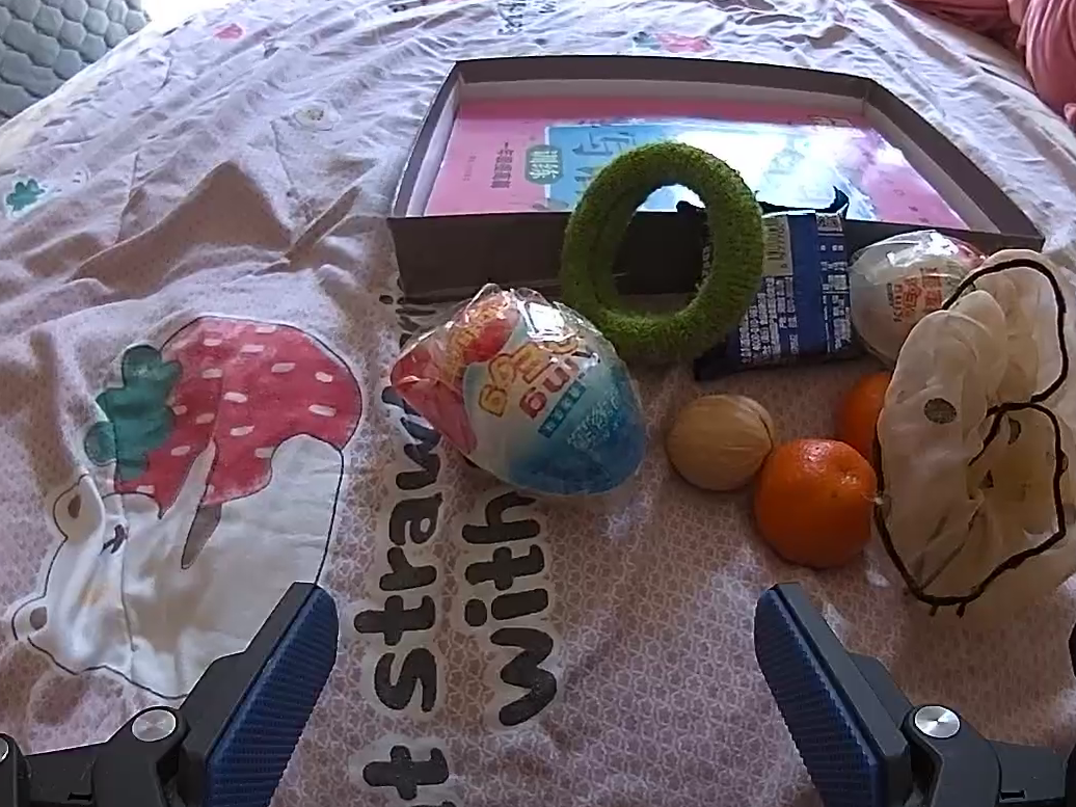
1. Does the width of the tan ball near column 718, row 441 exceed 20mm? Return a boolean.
True
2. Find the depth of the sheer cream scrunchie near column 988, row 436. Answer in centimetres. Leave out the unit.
15.2
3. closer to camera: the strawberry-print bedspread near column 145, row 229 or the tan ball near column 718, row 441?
tan ball
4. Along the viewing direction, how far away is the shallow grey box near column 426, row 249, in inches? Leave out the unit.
9.6
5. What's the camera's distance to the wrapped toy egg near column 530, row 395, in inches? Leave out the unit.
6.5
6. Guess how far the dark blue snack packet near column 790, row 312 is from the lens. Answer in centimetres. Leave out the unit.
21.2
